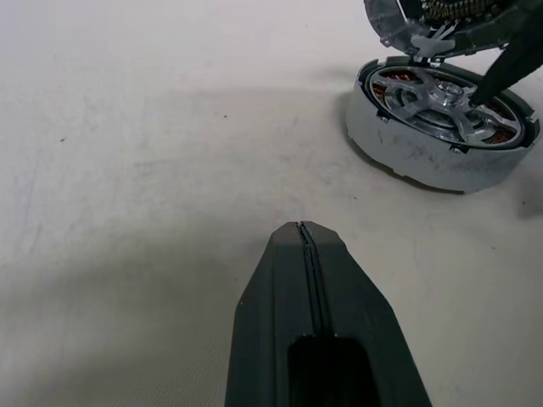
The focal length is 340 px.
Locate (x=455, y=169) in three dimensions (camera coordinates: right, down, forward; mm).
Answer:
(80, -16, 143)

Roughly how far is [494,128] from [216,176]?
0.129 meters

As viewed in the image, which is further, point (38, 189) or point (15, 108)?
point (15, 108)

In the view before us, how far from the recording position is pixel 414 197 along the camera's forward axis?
0.487 ft

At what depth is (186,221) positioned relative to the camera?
127 mm

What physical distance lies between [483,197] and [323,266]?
0.123 meters

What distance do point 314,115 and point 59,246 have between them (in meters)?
0.132

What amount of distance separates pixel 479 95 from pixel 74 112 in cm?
18.8

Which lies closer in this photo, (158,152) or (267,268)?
(267,268)

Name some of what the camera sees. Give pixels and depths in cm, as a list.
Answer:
- motor housing (398, 144): 14.6 cm

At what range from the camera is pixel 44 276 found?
10.6 centimetres

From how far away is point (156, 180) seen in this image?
139mm

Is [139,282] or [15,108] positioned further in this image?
[15,108]

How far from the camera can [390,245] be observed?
125 mm

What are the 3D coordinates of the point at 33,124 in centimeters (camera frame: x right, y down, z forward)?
(-10.9, -3.8, 15.2)

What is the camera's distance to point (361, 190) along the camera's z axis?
0.481 feet

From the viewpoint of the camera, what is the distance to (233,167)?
14.8 centimetres

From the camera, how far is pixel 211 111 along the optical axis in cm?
17.2
